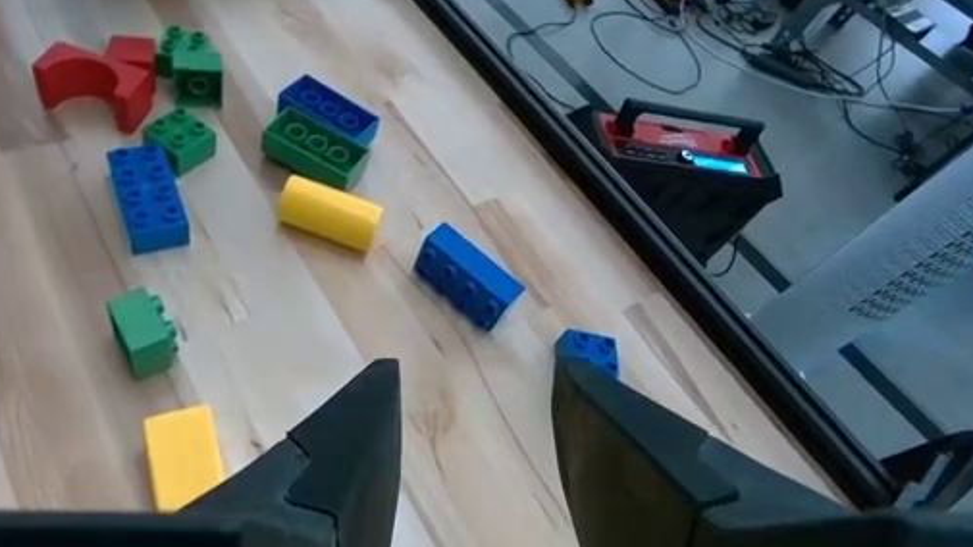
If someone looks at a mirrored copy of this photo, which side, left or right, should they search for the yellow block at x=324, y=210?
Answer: right
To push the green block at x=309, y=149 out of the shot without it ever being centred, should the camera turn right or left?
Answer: right
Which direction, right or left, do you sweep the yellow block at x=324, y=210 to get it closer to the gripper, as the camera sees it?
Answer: right
